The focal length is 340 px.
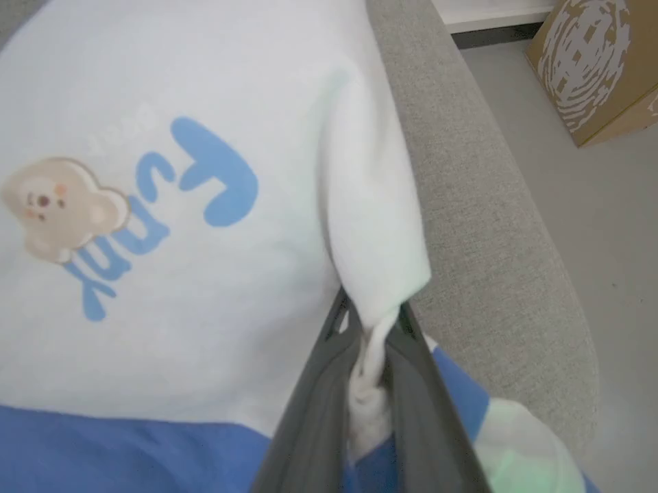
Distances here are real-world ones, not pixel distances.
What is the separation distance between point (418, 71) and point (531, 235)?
129mm

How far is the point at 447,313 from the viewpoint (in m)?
0.165

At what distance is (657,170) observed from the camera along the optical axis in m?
0.601

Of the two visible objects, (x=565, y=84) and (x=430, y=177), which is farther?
(x=565, y=84)

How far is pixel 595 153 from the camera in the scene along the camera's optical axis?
626mm

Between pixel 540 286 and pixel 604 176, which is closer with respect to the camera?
pixel 540 286

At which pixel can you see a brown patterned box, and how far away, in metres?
[626, 62], 0.506 metres

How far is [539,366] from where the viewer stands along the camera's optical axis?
6.20 inches

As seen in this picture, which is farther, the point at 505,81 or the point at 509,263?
the point at 505,81

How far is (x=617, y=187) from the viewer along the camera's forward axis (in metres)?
0.592

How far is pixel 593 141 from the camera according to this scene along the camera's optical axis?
0.623 meters

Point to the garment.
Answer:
(208, 301)

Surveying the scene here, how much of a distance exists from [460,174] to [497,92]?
63.0cm

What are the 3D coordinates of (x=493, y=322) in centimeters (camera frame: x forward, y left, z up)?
(16.4, -8.4, -3.9)

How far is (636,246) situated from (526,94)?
378 mm

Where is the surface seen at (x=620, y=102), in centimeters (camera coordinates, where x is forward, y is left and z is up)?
(53.7, -52.6, 26.3)

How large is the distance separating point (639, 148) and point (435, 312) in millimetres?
792

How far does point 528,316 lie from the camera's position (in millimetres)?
166

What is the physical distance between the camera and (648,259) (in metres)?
0.548
